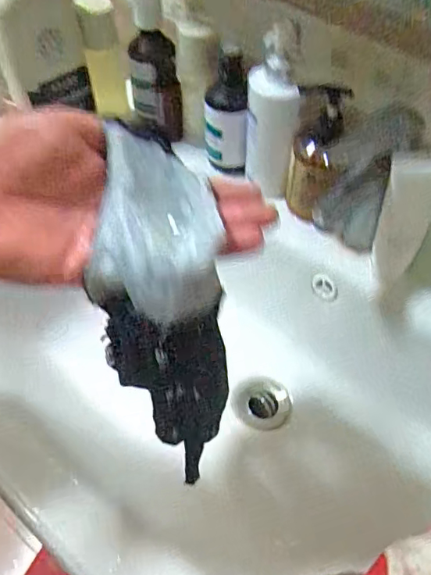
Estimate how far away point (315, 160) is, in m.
0.502
